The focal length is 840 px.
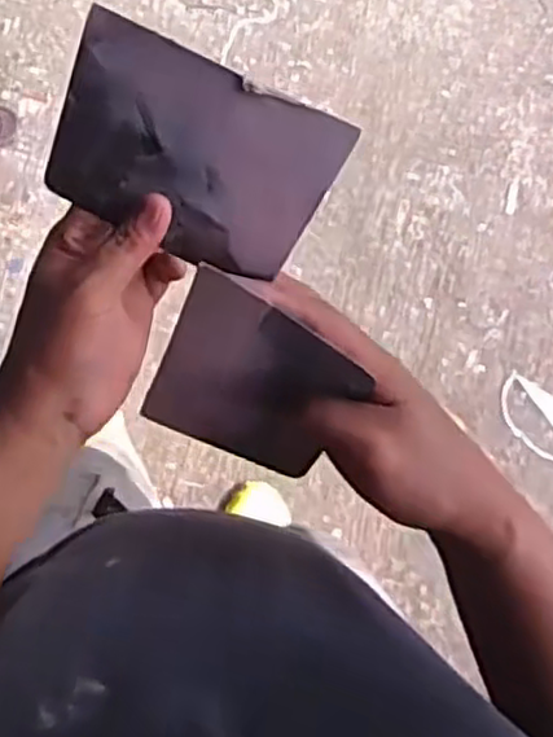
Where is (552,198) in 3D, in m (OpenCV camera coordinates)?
(0.525, -0.334, 1.680)

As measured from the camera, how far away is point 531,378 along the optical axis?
5.371ft

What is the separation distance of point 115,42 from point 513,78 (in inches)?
57.82

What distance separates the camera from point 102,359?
1.374 ft

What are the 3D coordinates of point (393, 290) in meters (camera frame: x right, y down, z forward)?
(0.213, -0.152, 1.621)

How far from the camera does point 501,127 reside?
167.2 cm

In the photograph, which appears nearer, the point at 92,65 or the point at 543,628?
the point at 92,65

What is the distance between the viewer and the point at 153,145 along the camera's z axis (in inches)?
15.80

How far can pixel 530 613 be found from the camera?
44.7 cm

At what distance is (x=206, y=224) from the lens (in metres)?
0.413

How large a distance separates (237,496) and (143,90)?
3.954 feet

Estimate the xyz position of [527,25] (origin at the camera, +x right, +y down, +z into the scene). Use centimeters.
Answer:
(51.0, -69.7, 169.6)

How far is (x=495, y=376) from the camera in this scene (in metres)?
1.645

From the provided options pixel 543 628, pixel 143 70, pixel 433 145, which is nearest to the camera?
pixel 143 70

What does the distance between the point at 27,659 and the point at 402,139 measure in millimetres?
1453

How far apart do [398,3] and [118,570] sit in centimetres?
150.1

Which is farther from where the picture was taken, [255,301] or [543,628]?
[543,628]

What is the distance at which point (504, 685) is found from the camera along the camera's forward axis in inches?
18.57

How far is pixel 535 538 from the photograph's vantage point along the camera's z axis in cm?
44.8

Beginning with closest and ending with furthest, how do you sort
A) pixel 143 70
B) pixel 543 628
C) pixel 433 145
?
pixel 143 70, pixel 543 628, pixel 433 145

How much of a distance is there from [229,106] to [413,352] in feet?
4.170
